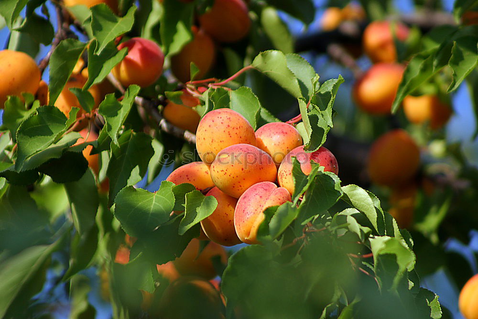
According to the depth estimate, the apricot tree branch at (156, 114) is 61.5cm from the camera.
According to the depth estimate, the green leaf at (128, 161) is 55.8cm from the camera.
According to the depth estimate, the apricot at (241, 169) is 50.1cm from the camera.
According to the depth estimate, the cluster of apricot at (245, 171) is 50.3cm from the camera.
